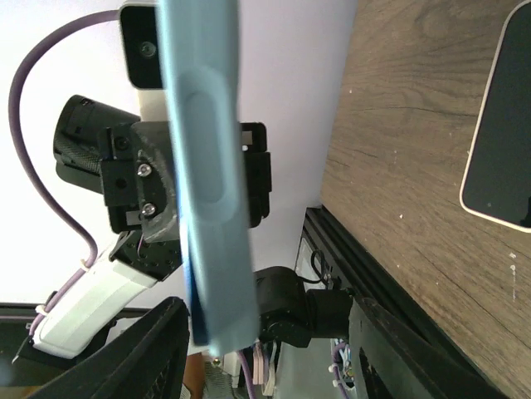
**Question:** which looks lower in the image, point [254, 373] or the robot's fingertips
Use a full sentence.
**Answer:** In the image, point [254, 373] appears lower than the robot's fingertips.

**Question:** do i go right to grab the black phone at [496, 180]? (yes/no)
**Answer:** Yes.

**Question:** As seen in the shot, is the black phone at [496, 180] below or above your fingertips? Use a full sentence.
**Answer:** The black phone at [496, 180] appears above the fingertips in the shot.

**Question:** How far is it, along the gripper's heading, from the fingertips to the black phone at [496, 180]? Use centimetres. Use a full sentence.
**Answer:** Measured along the approach axis, the fingertips are short of the black phone at [496, 180] by 14.4 cm.

